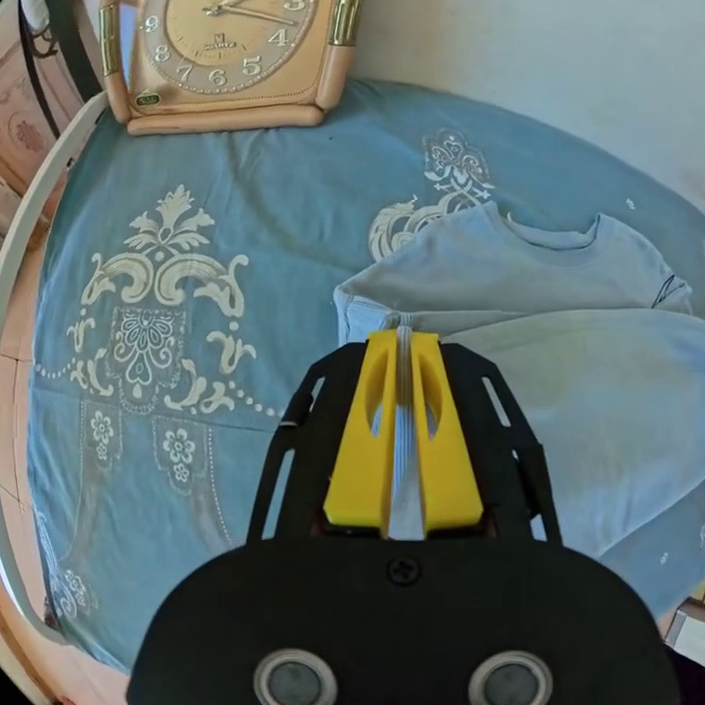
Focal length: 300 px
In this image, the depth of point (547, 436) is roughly 25cm.
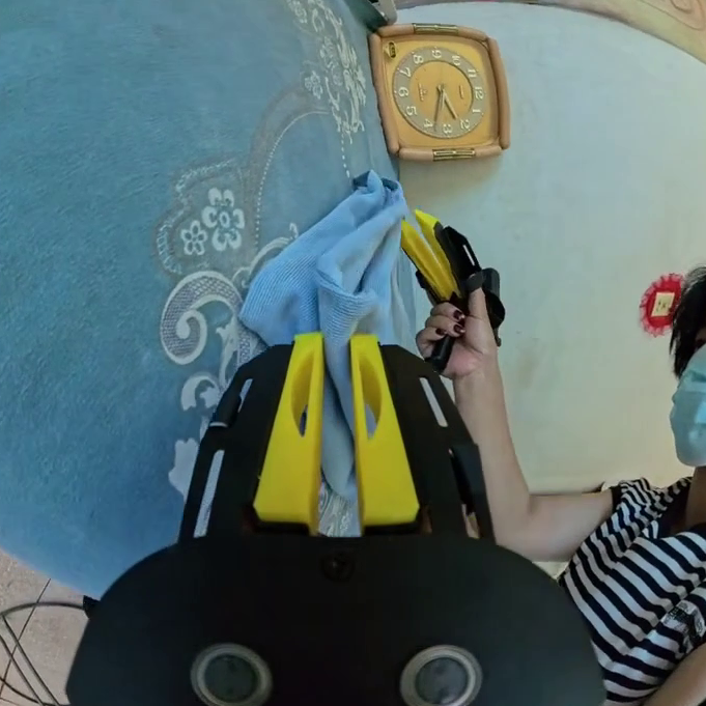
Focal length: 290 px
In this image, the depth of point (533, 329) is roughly 94cm.
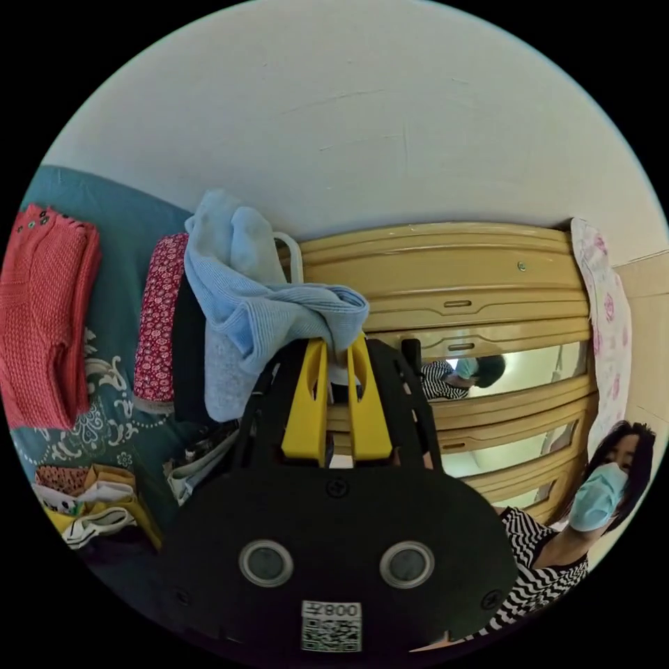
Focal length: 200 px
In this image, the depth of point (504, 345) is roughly 58cm.
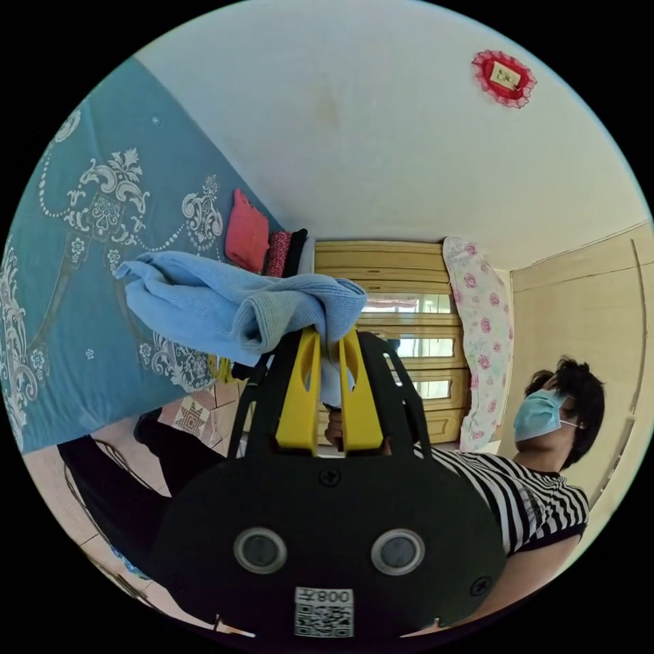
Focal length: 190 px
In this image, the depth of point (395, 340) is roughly 183cm.
